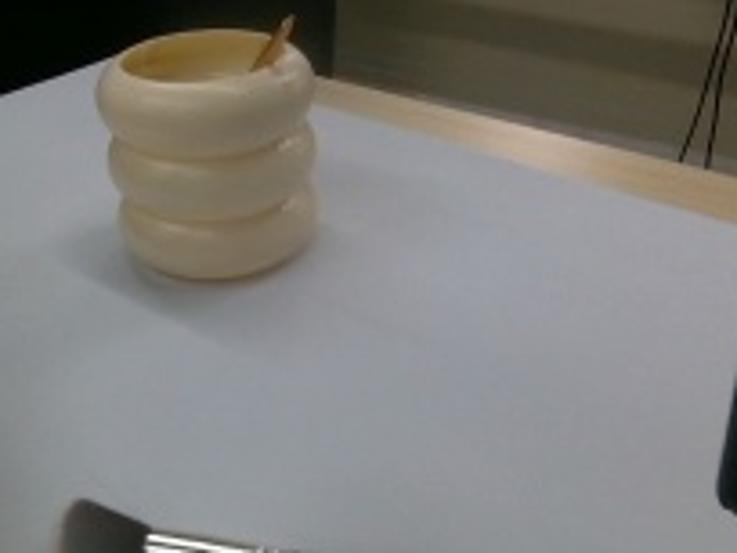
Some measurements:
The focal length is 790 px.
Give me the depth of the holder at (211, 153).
It's about 33.6 centimetres away.

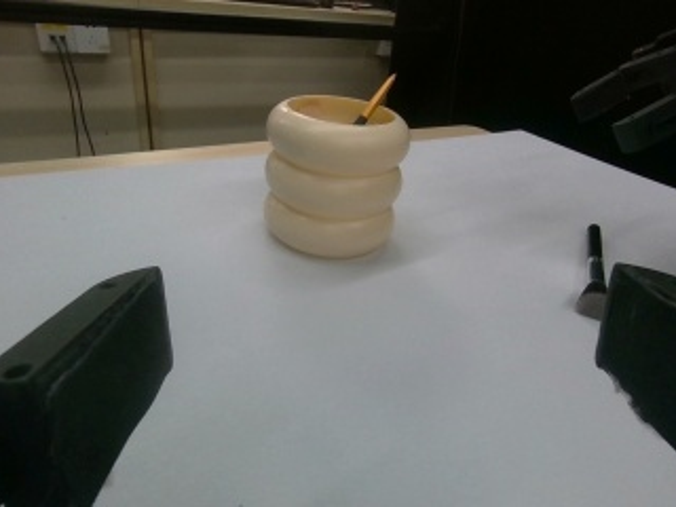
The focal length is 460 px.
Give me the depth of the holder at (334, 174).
It's about 30.0 centimetres away.

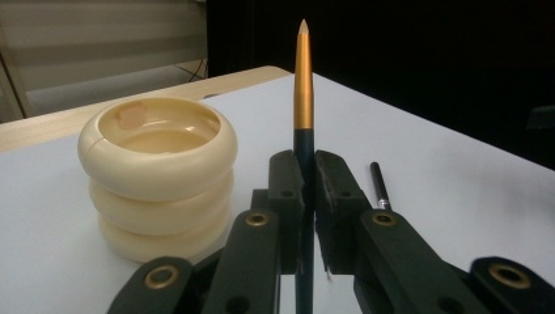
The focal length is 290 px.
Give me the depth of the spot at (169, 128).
It's about 23.5 centimetres away.

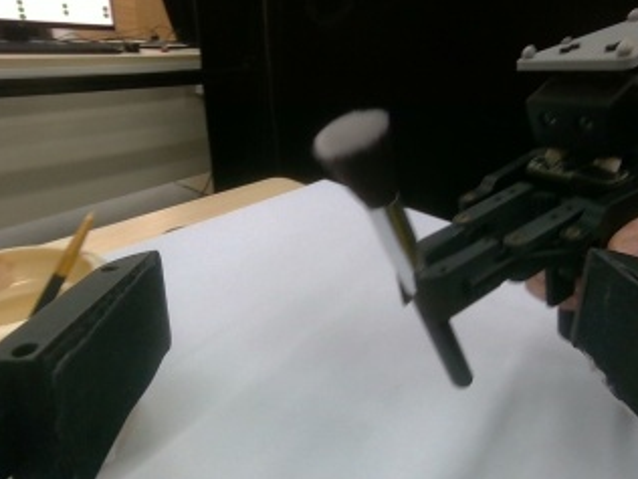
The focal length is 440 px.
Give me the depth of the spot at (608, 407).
It's about 30.3 centimetres away.

